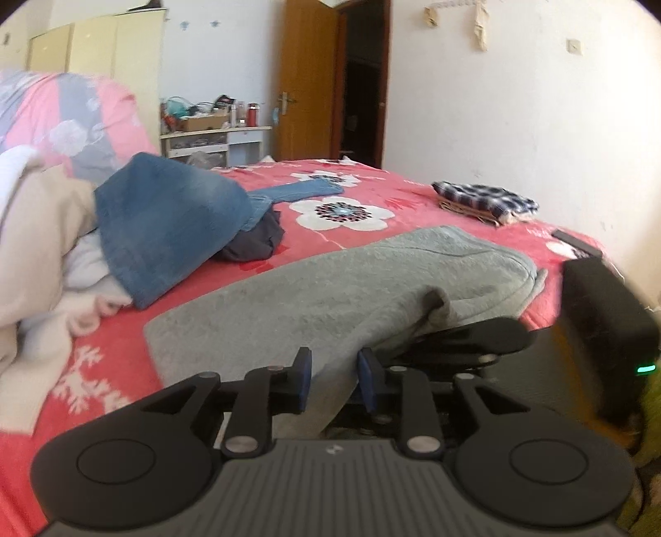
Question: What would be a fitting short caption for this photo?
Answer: Laundry waiting on a bed

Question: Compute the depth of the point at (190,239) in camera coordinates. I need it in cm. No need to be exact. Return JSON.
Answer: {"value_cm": 39}

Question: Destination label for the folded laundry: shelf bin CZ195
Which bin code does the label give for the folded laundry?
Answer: The folded laundry should go to bin CZ195.

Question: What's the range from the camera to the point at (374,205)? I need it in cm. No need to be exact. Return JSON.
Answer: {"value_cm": 77}

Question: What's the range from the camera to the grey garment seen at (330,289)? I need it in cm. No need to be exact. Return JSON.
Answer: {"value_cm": 34}

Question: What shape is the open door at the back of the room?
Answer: A tall rectangle

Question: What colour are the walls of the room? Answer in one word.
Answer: White

